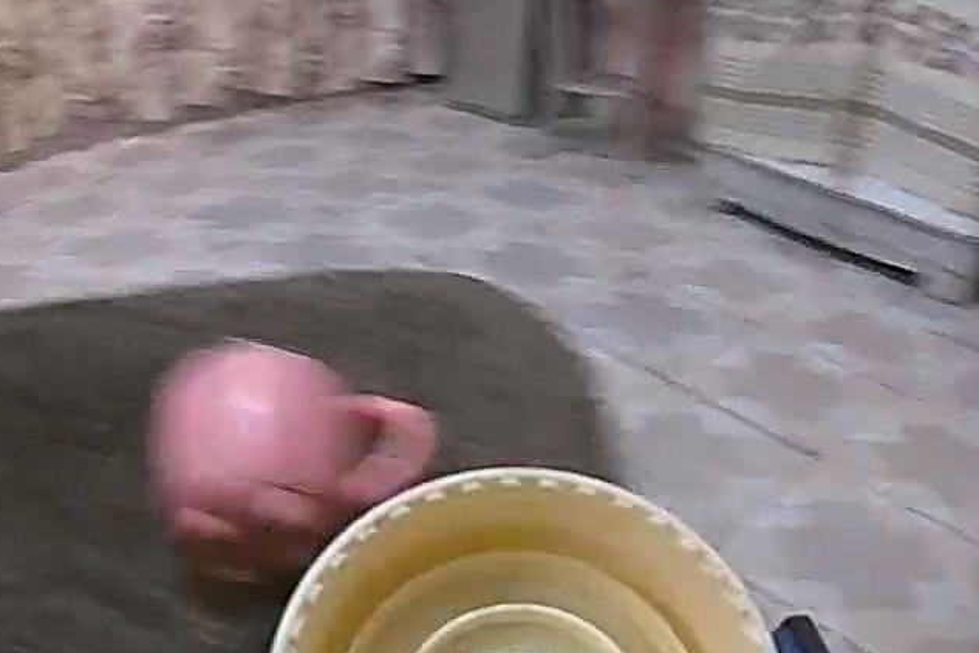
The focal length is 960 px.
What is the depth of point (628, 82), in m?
2.637
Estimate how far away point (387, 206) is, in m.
2.137
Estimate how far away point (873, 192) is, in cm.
191.8
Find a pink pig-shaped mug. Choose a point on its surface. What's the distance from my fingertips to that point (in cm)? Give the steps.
Where the fingertips would meet: pixel (534, 647), depth ≈ 12.9 cm
Pink pig-shaped mug: pixel (268, 454), depth ≈ 33.6 cm
Forward = object depth − fingertip depth = 33.6 − 12.9 = 20.7 cm
Right of the fingertips ≈ -9.4 cm
Down from the fingertips ≈ -1.1 cm
Distance = √(forward² + right² + down²) = √(20.7² + (-9.4)² + (-1.1)²) = 22.8 cm
